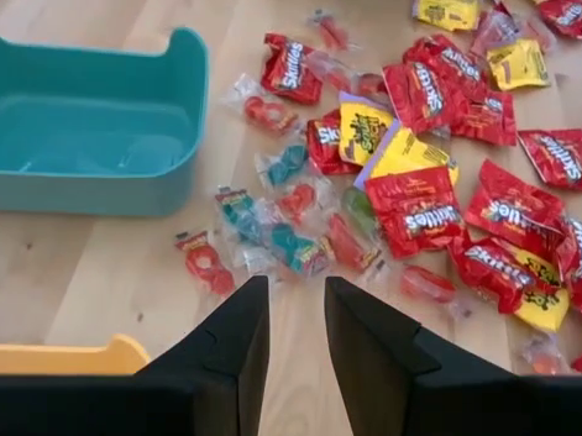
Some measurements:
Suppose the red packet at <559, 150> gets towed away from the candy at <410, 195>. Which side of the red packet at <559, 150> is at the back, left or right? Left
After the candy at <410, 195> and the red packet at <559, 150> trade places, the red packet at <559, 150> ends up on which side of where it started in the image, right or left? Left
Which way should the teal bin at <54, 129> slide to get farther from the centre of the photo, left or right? Left
